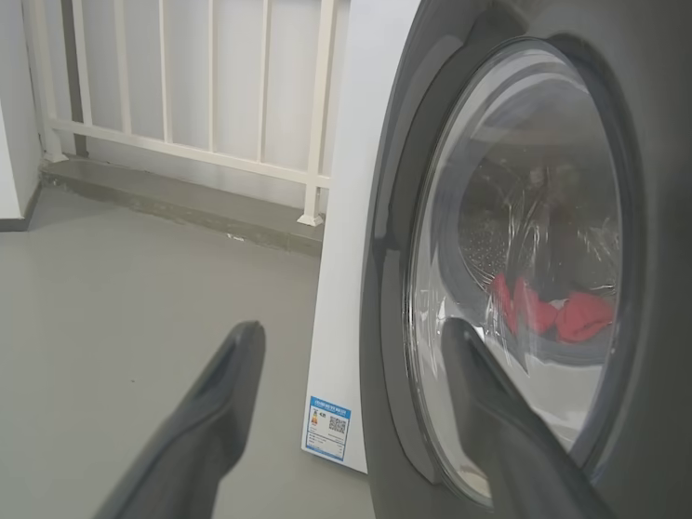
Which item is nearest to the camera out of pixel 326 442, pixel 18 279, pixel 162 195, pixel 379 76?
pixel 379 76

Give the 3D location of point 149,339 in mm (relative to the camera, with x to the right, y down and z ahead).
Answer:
(-440, 180, 1007)

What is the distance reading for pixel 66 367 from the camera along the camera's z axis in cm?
89.4

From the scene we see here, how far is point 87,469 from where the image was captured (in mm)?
681

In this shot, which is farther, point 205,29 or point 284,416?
point 205,29

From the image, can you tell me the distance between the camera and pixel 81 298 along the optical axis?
113.1 centimetres

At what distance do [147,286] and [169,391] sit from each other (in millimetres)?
441

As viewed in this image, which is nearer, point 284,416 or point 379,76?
point 379,76

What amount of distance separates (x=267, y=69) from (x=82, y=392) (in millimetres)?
1056

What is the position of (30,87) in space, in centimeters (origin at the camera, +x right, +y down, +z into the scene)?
(-113.0, -61.4, 164.8)

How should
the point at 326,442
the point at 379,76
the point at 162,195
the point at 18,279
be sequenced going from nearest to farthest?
the point at 379,76 < the point at 326,442 < the point at 18,279 < the point at 162,195

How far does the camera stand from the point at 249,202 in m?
1.688

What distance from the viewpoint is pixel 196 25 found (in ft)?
4.865

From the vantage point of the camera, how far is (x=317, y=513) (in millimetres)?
652

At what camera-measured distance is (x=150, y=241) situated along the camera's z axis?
1.485m

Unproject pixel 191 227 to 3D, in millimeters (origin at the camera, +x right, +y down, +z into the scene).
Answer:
(-550, -110, 1630)

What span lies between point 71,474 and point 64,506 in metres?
0.059

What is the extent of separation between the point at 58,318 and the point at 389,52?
0.972 metres

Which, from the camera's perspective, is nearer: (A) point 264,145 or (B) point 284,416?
(B) point 284,416

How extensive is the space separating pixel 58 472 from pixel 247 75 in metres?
1.236

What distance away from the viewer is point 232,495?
0.663 meters

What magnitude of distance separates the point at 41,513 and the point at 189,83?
1352mm

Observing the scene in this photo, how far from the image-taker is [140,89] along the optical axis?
1631mm
